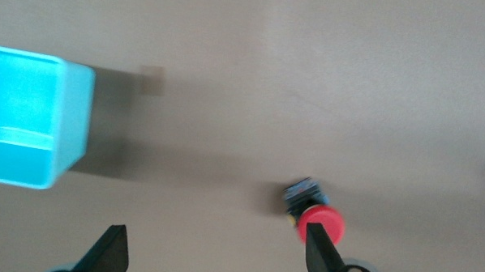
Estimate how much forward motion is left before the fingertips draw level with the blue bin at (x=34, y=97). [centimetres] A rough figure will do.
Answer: approximately 16 centimetres
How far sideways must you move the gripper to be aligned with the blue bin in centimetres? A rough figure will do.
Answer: left 19 centimetres
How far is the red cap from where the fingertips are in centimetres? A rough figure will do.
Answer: approximately 13 centimetres
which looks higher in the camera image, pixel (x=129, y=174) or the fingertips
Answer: pixel (x=129, y=174)
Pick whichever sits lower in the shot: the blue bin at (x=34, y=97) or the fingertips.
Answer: the fingertips
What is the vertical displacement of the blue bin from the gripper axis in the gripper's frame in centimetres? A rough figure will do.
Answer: up 7 centimetres
